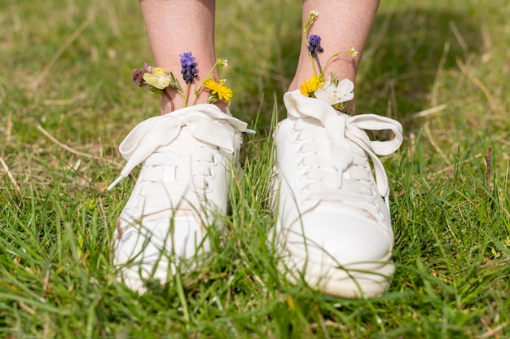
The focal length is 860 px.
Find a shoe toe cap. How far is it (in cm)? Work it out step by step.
Location: (340, 236)
Edge pixels: (289, 230), (392, 243)
Apparent size = sqrt((392 - 289)^2 + (243 - 230)^2) = 104 px
Real size: about 9.0 cm
Depth = focal length * real size / apparent size = 860 * 9.0 / 104 = 74.4 cm
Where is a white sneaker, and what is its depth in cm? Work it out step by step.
Location: (333, 198)
Edge pixels: (318, 100), (348, 296)
Apparent size = sqrt((348 - 318)^2 + (296 - 100)^2) = 198 px
Real size: about 18.0 cm
Depth = focal length * real size / apparent size = 860 * 18.0 / 198 = 78.2 cm
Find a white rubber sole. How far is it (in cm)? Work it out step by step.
Location: (336, 273)
Edge pixels: (279, 261), (389, 283)
Apparent size = sqrt((389 - 279)^2 + (283 - 261)^2) = 112 px
Real size: about 9.4 cm
Depth = focal length * real size / apparent size = 860 * 9.4 / 112 = 72.2 cm
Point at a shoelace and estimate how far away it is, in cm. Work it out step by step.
Location: (171, 128)
Edge pixels: (119, 149), (246, 123)
Apparent size = sqrt((246 - 119)^2 + (149 - 123)^2) = 130 px
Real size: about 12.8 cm
Depth = focal length * real size / apparent size = 860 * 12.8 / 130 = 84.7 cm
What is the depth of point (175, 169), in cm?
82.3
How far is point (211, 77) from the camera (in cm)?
90.0
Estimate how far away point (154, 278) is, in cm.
73.2
